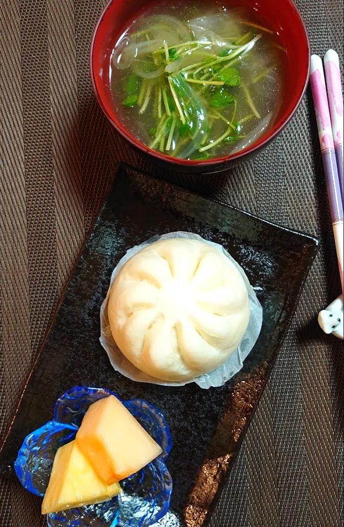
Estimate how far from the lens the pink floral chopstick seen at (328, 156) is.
about 0.493 m
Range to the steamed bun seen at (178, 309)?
about 0.452 m
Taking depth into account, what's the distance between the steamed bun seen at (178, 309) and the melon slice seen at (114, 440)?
about 0.094 m
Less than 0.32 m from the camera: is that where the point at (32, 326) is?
no
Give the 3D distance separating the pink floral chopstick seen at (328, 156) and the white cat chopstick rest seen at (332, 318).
about 0.116 m
